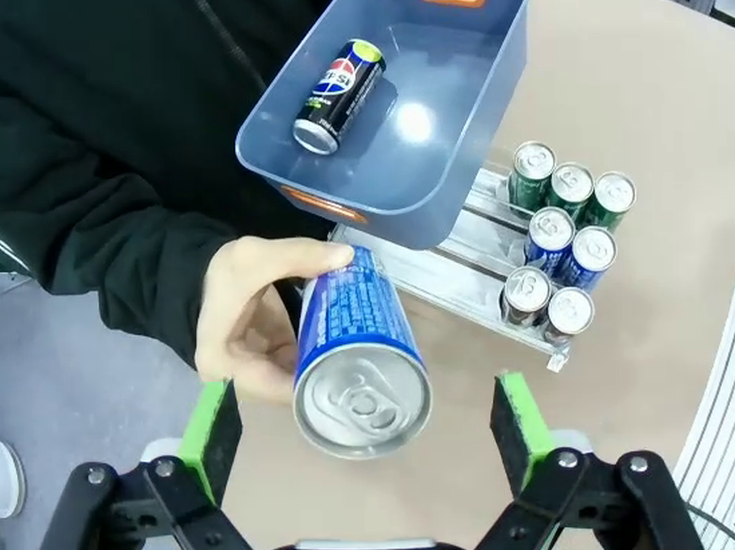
Prompt: For the black can seen at 328,112 to reach the blue can seen at 549,228, which vertical direction in the image does it need to move? Return JSON.
Response: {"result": "down"}

Prompt: Would the robot find the black can seen at 328,112 narrow enough for its fingers, which open to 8 centimetres? Return JSON.
Response: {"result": true}

Prompt: Toward which side of the frame must the black can seen at 328,112 be moved to get to the blue can seen at 549,228? Say left or right. Return JSON.
Response: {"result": "right"}

